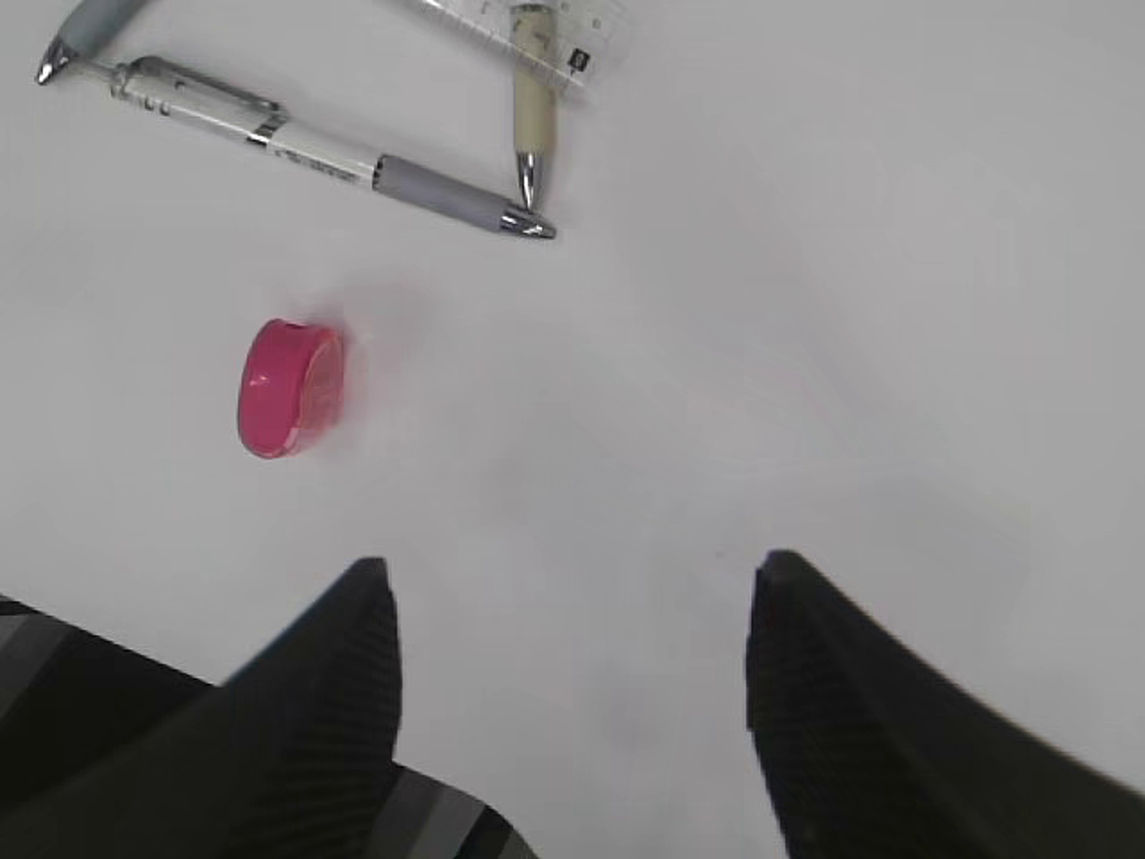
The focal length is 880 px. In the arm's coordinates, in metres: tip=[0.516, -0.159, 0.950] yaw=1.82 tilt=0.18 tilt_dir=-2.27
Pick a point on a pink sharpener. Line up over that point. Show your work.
Pink sharpener: at (288, 383)
Spot straight below the gripper: (613, 335)
Error right in the image ≈ -0.092 m
Error up in the image ≈ -0.010 m
Image right, in the arm's axes = (cos(yaw), sin(yaw)) = (cos(1.82), sin(1.82)) = (-0.247, 0.969)
Image up, in the arm's axes = (-sin(yaw), cos(yaw)) = (-0.969, -0.247)
Move = error right × image right + error up × image up = -0.092 × (-0.247, 0.969) + (-0.010) × (-0.969, -0.247) = (0.032, -0.087) m
Goal = tip + move = (0.516, -0.159) + (0.032, -0.087) = (0.548, -0.246) m
Distance to move = √(0.032² + (-0.087)²) = 0.093 m
Lined up to begin with (within 0.02 m)? 0.093 ≥ 0.02, so no
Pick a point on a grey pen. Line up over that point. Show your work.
Grey pen: at (324, 160)
Spot straight below the gripper: (613, 335)
Error right in the image ≈ -0.088 m
Error up in the image ≈ 0.053 m
Image right, in the arm's axes = (cos(yaw), sin(yaw)) = (cos(1.82), sin(1.82)) = (-0.247, 0.969)
Image up, in the arm's axes = (-sin(yaw), cos(yaw)) = (-0.969, -0.247)
Move = error right × image right + error up × image up = -0.088 × (-0.247, 0.969) + 0.053 × (-0.969, -0.247) = (-0.030, -0.098) m
Goal = tip + move = (0.516, -0.159) + (-0.030, -0.098) = (0.486, -0.257) m
Distance to move = √((-0.030)² + (-0.098)²) = 0.102 m
Lined up to begin with (within 0.02 m)? 0.102 ≥ 0.02, so no
